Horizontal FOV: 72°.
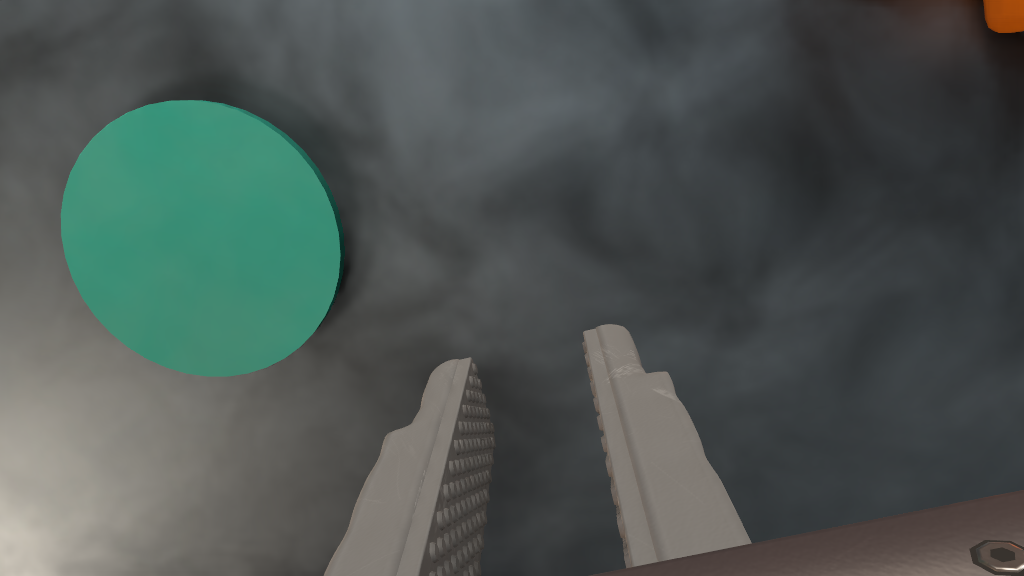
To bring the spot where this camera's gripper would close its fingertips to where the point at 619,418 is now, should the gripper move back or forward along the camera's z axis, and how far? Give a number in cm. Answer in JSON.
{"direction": "back", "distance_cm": 5.6}

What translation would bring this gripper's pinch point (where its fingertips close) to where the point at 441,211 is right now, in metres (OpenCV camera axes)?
(-0.032, -0.052, 0.069)

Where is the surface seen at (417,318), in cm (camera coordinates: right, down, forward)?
(-3.5, 1.1, 26.3)

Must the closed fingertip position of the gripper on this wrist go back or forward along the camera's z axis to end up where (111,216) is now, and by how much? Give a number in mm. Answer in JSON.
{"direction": "forward", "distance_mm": 67}

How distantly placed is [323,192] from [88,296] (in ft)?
0.318

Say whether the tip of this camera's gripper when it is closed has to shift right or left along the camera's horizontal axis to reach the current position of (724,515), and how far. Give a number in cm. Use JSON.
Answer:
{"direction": "right", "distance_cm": 2.1}

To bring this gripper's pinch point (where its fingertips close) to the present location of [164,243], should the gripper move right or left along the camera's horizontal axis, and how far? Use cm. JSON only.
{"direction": "left", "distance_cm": 13.0}

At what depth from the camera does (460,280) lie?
0.259 meters

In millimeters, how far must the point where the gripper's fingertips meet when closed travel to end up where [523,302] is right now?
79

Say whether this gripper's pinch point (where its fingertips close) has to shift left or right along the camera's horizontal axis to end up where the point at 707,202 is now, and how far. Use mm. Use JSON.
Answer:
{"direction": "right", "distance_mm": 62}

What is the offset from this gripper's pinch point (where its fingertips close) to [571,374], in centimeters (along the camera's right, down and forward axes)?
(1.6, 0.7, 8.3)

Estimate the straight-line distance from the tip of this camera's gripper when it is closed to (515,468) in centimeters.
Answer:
10.5

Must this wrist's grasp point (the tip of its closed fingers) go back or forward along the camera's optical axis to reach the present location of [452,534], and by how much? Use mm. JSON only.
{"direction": "back", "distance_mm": 64}

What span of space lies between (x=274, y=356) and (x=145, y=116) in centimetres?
9.4

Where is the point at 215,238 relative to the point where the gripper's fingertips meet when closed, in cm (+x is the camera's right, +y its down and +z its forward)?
(-11.2, -4.3, 6.8)

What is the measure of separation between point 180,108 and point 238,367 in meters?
0.094

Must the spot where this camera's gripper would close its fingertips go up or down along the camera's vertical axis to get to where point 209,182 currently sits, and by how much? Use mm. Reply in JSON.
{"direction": "up", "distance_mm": 62}

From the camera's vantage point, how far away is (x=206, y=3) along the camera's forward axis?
9.33 inches

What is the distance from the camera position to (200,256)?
0.832ft

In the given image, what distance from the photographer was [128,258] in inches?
10.02
